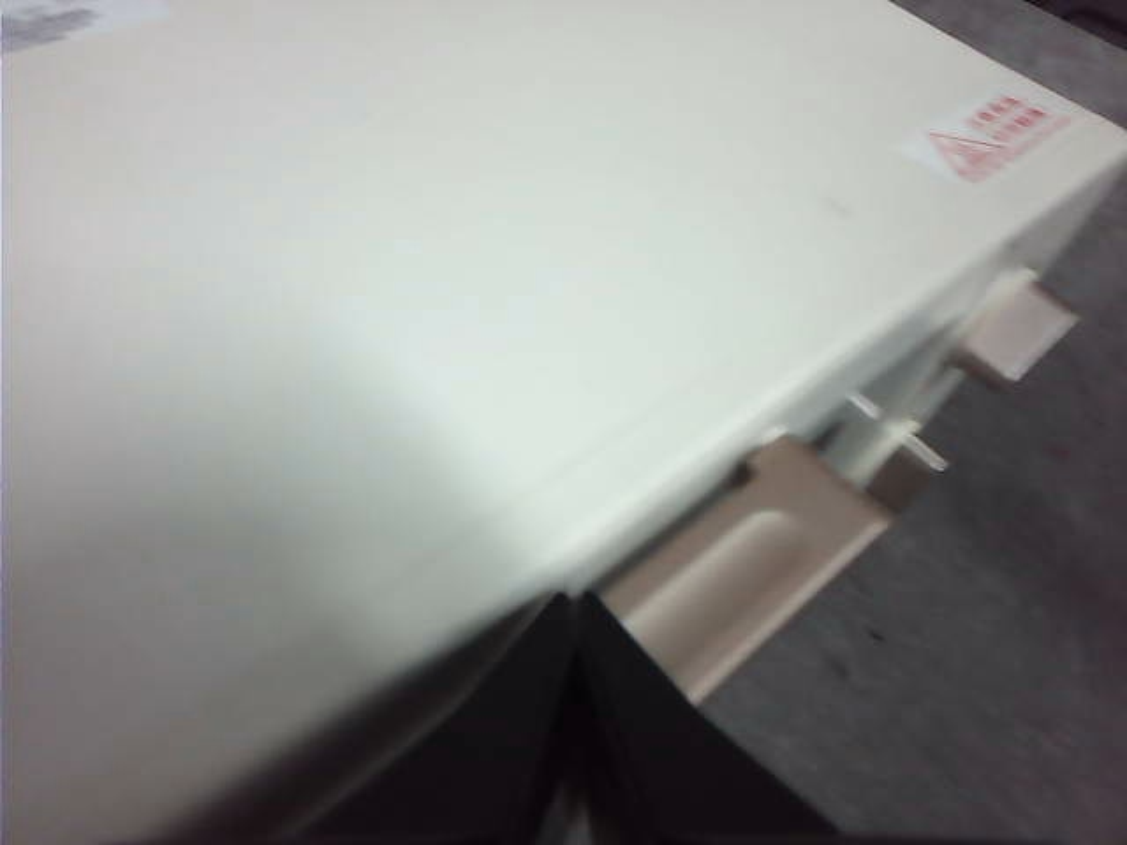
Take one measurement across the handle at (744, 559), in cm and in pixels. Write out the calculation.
Real size ~ 2.3 cm
Edges: (702, 513), (794, 613)
Size in pixels = sqrt((794 - 702)**2 + (613 - 513)**2) = 136 px
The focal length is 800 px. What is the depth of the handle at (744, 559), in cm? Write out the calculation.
Distance from the camera = focal length * real size / size in pixels = 800 * 2.3 / 136 = 13.5 cm
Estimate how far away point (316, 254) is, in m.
0.151
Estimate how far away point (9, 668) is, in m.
0.104
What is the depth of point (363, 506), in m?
0.122
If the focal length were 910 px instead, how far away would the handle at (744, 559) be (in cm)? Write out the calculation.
Distance from the camera = focal length * real size / size in pixels = 910 * 2.3 / 136 = 15.4 cm
